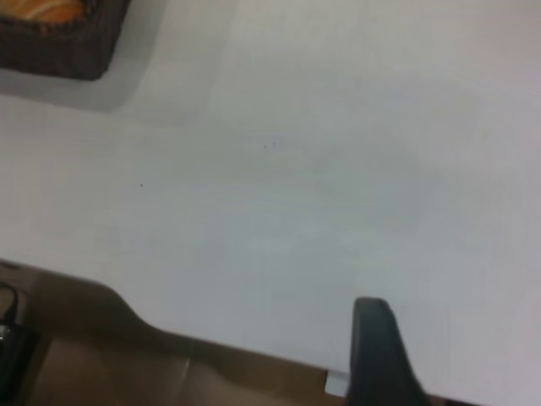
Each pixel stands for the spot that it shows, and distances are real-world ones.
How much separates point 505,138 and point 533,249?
101mm

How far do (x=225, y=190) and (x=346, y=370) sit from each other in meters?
0.17

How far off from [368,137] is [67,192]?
0.852 feet

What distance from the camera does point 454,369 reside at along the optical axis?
392mm

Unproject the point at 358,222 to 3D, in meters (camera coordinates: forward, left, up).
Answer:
(0.427, -0.077, -0.012)

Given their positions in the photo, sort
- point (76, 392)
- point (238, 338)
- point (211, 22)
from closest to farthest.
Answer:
point (238, 338), point (211, 22), point (76, 392)

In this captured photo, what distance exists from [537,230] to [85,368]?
0.93 m

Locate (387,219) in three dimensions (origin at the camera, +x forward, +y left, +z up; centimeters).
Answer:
(42.9, -10.1, -1.0)

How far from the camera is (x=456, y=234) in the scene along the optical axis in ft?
1.40

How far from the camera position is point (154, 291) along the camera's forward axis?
40.3 cm

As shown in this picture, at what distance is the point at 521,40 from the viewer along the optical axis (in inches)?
19.42

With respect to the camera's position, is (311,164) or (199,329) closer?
(199,329)

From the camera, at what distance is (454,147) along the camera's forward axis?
1.487 feet

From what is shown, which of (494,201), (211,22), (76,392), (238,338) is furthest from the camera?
(76,392)

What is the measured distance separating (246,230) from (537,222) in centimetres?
24.3

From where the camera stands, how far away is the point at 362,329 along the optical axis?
0.352 feet

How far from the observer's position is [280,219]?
425 mm

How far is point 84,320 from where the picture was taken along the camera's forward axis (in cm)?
109.9

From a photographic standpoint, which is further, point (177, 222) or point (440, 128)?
point (440, 128)

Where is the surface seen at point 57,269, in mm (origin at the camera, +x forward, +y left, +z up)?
(406, 163, -49)

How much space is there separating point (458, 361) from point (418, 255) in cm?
8.5

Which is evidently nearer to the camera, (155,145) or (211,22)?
(155,145)

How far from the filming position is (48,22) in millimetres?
369
